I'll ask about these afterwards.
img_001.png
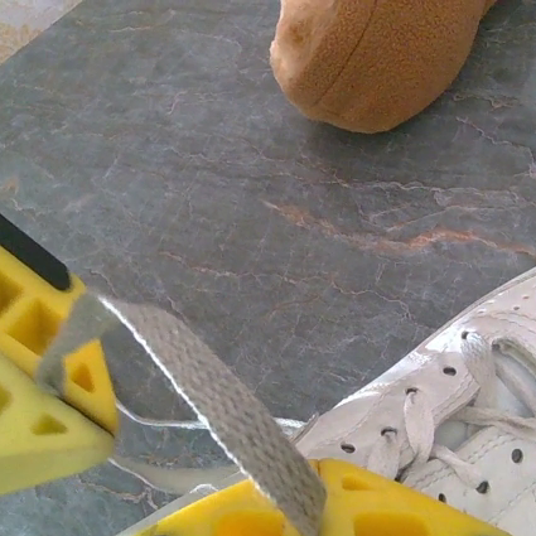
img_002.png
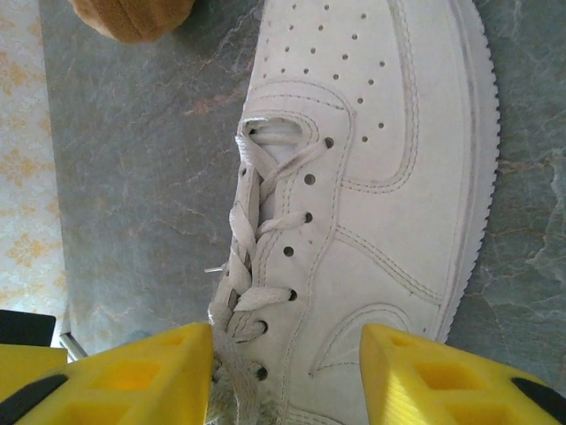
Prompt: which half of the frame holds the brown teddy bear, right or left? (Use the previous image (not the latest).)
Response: right

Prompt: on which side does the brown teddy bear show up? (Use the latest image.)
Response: left

